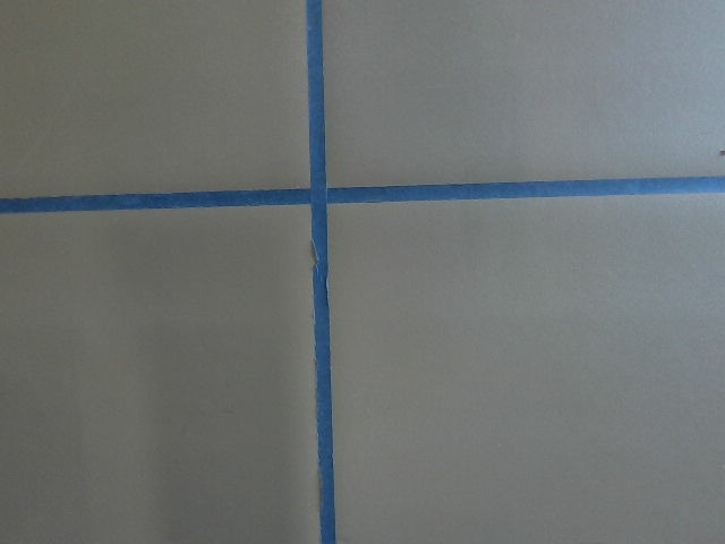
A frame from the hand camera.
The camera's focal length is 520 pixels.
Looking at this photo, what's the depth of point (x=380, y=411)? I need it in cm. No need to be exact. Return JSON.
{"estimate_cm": 34}
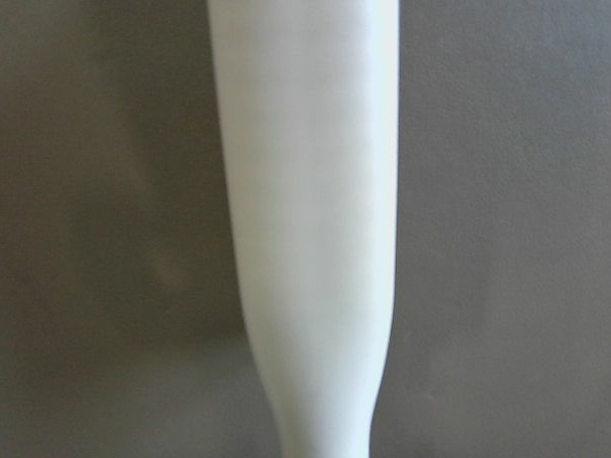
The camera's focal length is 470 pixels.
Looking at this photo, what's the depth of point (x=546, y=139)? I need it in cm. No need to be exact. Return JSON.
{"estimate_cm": 16}
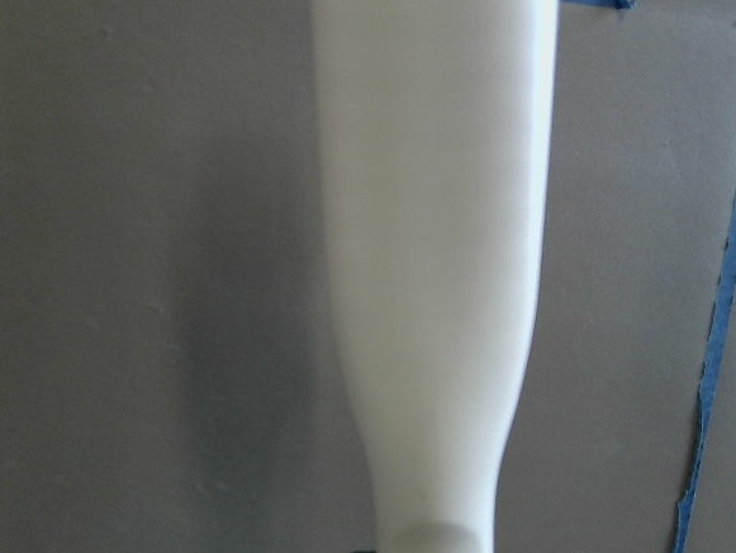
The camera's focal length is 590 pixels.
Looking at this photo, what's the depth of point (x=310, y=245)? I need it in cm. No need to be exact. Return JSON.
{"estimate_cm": 29}
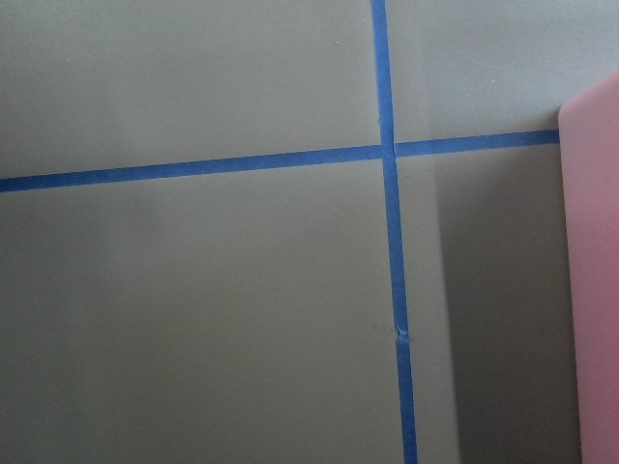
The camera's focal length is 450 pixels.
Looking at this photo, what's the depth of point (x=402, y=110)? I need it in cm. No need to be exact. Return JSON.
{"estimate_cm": 32}
